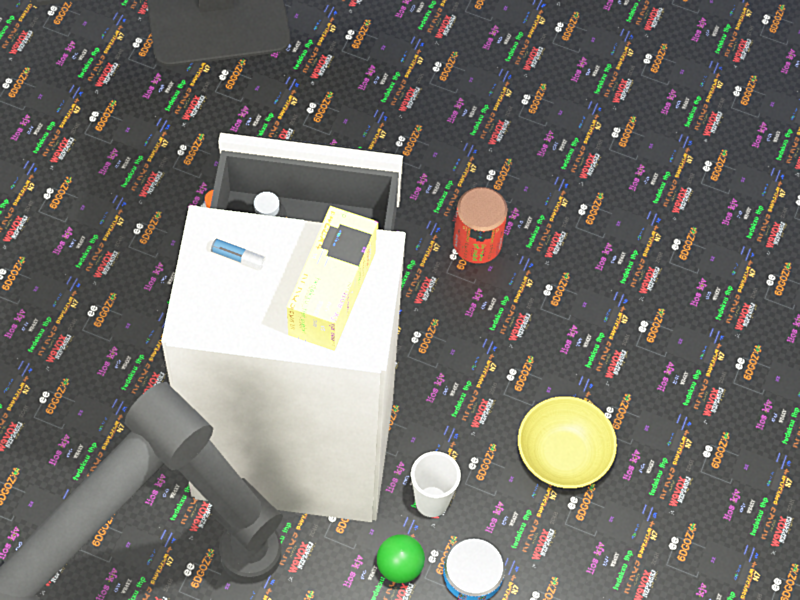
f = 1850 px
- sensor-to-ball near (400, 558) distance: 2.52 m
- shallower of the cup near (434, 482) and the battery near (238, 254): the battery
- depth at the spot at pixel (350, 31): 2.98 m
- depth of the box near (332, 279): 2.12 m
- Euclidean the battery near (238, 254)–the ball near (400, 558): 0.55 m
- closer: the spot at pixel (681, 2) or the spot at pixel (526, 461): the spot at pixel (526, 461)
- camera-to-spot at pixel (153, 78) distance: 2.93 m
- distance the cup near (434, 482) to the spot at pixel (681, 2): 0.95 m
